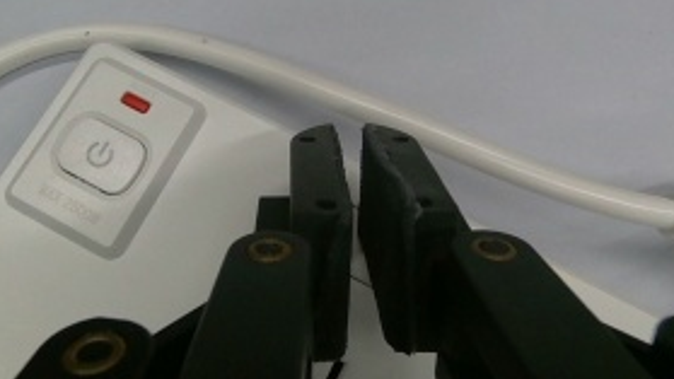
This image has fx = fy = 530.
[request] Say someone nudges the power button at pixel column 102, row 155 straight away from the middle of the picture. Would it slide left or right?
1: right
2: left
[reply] 2
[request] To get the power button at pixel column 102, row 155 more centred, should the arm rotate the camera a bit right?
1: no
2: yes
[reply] 1
